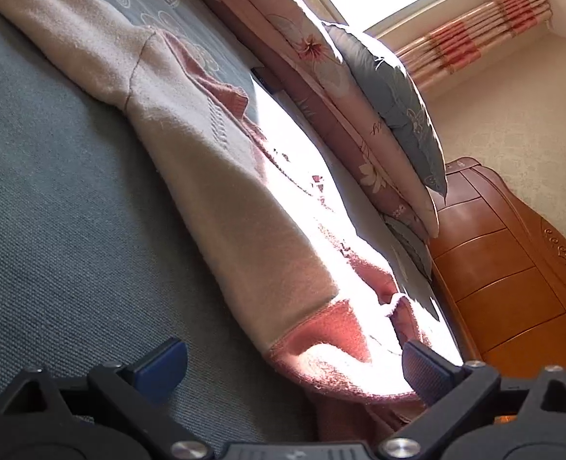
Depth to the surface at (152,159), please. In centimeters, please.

20.5 centimeters

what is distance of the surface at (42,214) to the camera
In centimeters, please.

12.7 centimeters

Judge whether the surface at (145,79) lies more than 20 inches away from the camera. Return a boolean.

False

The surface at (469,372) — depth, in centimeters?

8.8 centimeters

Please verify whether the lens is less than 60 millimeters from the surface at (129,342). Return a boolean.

False

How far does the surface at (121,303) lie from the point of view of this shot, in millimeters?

140 millimeters

